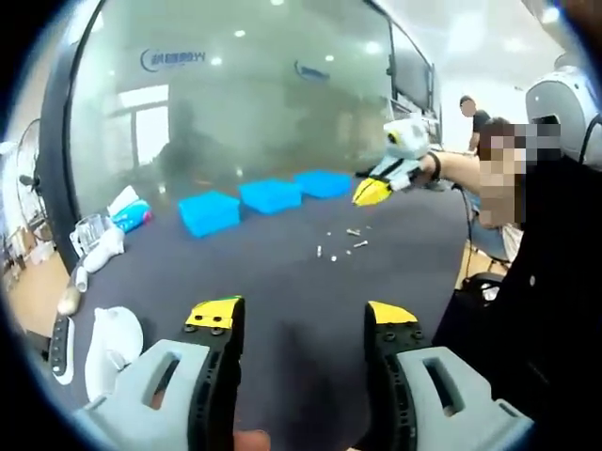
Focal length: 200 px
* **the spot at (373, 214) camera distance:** 464 mm
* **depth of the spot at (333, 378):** 123 mm
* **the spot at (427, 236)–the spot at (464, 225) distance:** 156 mm
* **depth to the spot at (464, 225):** 383 mm
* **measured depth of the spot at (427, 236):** 346 mm
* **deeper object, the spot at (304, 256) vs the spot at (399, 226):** the spot at (399, 226)
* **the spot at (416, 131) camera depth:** 281 mm
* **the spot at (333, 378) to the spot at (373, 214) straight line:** 394 mm
